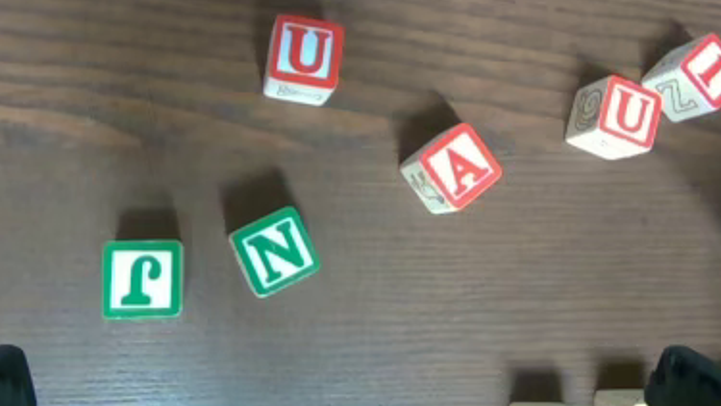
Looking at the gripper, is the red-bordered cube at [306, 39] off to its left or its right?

left

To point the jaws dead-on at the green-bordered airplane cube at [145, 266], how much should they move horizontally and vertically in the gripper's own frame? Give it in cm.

left: 7.5, then down: 7.5

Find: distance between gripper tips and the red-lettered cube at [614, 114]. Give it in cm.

25.1

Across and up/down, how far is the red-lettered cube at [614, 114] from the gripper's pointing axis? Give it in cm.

right: 13.4, then down: 3.9

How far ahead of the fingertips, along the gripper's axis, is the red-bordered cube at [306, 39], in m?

0.200

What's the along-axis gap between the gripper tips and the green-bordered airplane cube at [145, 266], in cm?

13.5

